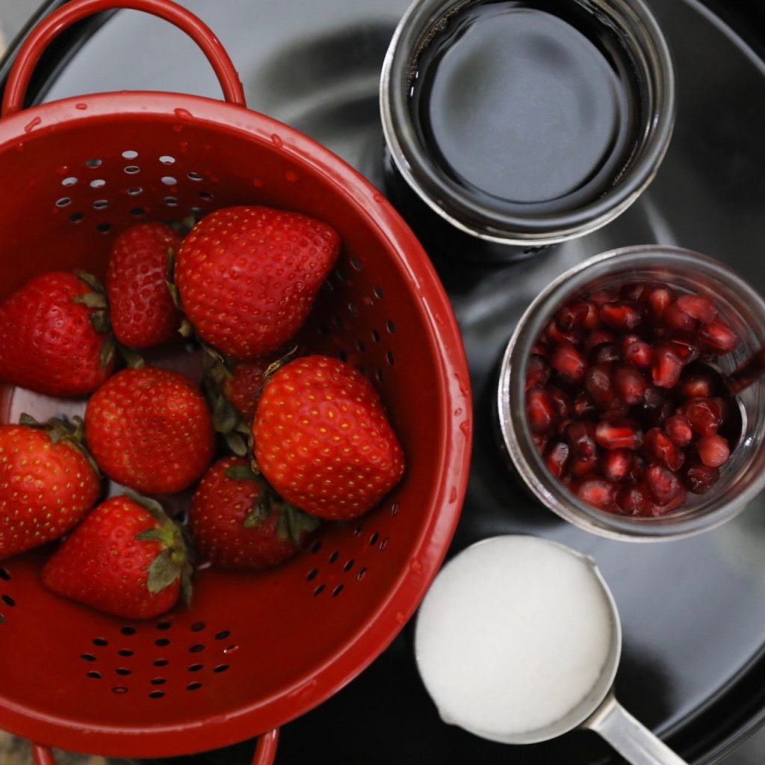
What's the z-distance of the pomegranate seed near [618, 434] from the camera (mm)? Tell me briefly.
Somewhere near 291 mm.
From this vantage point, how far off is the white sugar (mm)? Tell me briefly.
About 325 mm from the camera.
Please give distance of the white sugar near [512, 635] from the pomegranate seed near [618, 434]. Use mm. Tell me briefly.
My estimate is 69 mm.
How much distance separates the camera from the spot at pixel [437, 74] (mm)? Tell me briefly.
It's roughly 305 mm from the lens.
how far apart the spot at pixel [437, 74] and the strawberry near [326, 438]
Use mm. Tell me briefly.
Around 100 mm, point to point.
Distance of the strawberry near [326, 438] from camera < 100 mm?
no
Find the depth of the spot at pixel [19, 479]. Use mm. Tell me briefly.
It's roughly 286 mm from the lens.
